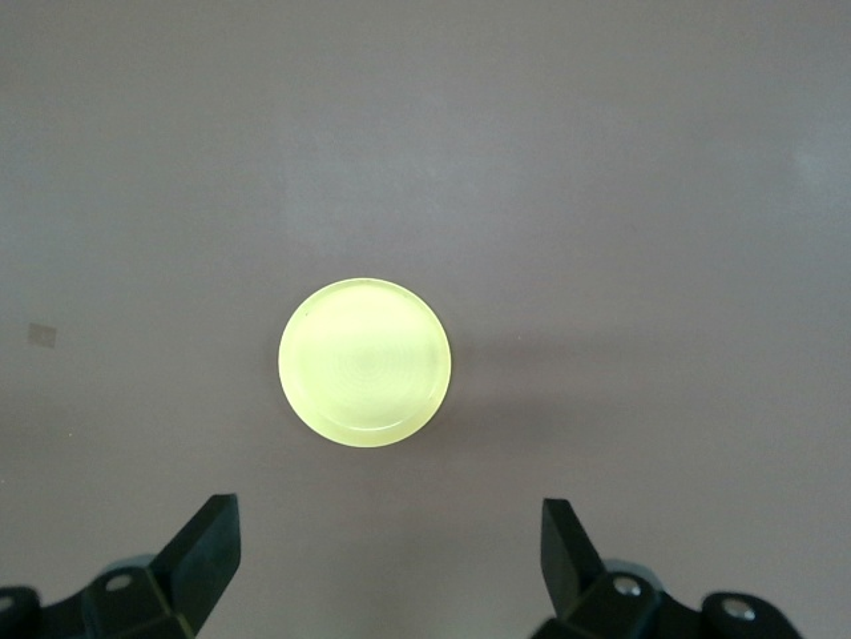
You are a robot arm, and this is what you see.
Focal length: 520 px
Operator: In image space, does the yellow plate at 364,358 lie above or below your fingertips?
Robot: above
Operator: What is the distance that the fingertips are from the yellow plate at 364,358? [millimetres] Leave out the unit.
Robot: 408
